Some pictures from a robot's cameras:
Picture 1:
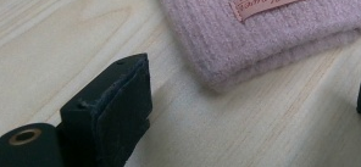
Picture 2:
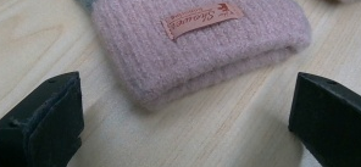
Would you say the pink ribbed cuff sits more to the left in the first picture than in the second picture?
No
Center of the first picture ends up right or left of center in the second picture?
Left
